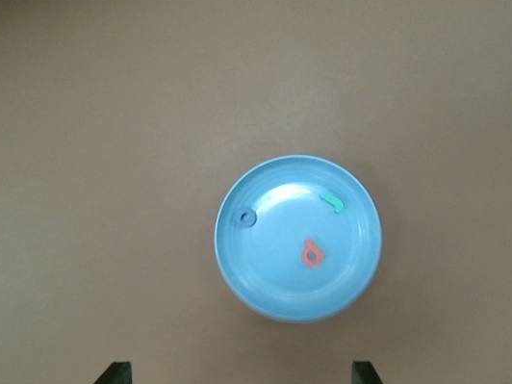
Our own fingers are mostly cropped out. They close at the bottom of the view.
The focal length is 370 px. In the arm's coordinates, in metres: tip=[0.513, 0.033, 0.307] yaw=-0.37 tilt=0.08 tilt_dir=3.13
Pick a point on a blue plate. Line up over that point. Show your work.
Blue plate: at (298, 228)
Going straight down, the gripper lands at: (276, 249)
Error right in the image ≈ 0.028 m
Error up in the image ≈ 0.026 m
Image right, in the arm's axes = (cos(yaw), sin(yaw)) = (cos(-0.37), sin(-0.37)) = (0.932, -0.362)
Image up, in the arm's axes = (-sin(yaw), cos(yaw)) = (0.362, 0.932)
Move = error right × image right + error up × image up = 0.028 × (0.932, -0.362) + 0.026 × (0.362, 0.932) = (0.036, 0.014) m
Target = tip + move = (0.513, 0.033) + (0.036, 0.014) = (0.549, 0.047) m
Length of the move = √(0.036² + 0.014²) = 0.039 m
Already lined up (within 0.02 m)? 0.039 ≥ 0.02, so no
